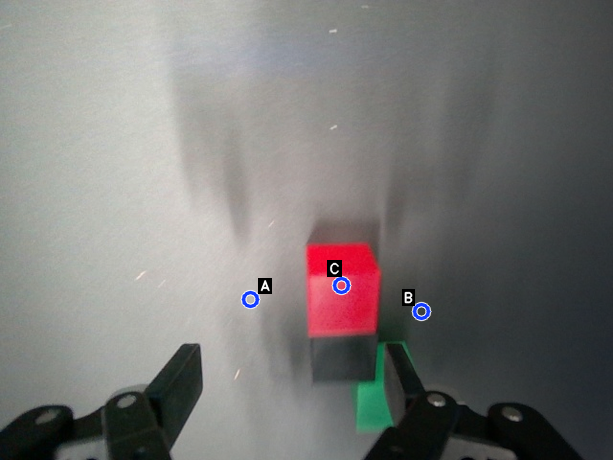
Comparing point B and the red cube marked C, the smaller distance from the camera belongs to the red cube marked C.
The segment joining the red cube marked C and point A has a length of 7 centimetres.
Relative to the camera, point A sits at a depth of 22 centimetres.
